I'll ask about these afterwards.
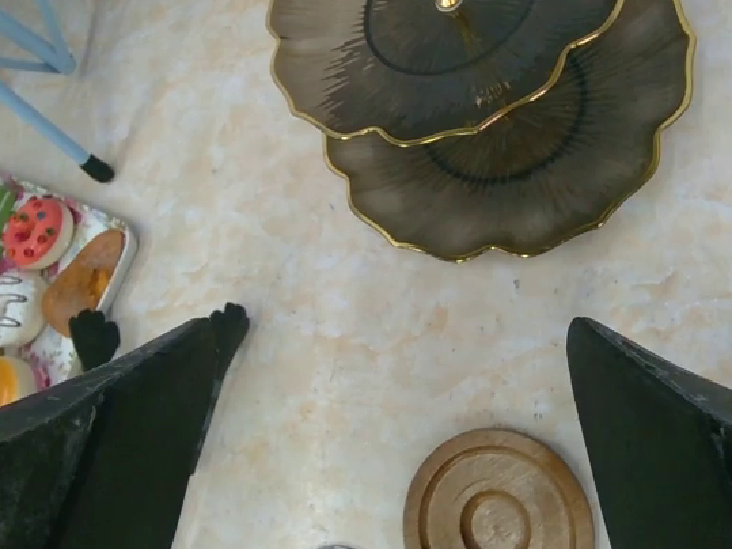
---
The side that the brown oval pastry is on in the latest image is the left.
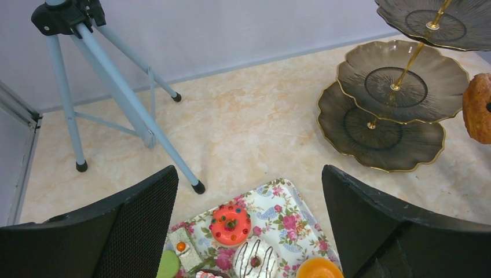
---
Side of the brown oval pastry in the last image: right.
